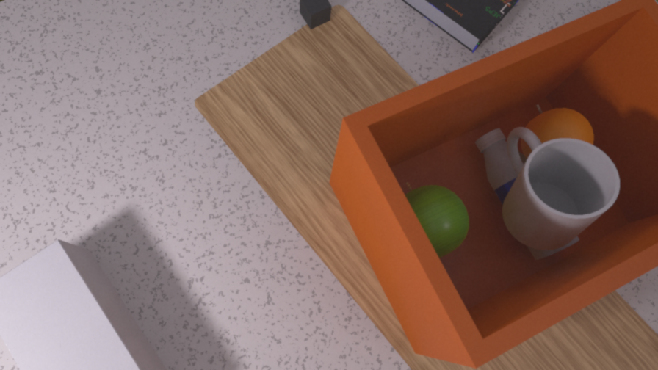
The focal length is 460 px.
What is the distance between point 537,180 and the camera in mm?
468

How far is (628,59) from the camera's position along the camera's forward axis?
43.8cm

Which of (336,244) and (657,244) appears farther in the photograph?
(336,244)

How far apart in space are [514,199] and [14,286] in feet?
1.474

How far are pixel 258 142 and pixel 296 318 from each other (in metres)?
0.197

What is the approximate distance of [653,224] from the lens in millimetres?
433

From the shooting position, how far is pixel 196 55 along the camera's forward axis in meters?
0.554

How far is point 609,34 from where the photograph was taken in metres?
0.435

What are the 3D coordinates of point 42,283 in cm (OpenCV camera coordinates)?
(-25.1, 8.6, 40.6)

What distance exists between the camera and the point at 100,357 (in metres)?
0.391

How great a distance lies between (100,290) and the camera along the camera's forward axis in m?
0.429

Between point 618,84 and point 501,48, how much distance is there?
15.9cm

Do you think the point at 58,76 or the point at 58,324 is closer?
the point at 58,324

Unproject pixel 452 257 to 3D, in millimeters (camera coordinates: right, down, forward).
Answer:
(132, 78, 499)

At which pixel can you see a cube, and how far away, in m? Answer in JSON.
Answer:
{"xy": [315, 12], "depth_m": 0.548}

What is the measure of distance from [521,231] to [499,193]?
69mm

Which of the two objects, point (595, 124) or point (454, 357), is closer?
point (454, 357)

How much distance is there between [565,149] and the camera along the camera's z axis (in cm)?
40.8

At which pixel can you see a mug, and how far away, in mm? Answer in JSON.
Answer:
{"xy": [560, 186], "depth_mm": 464}
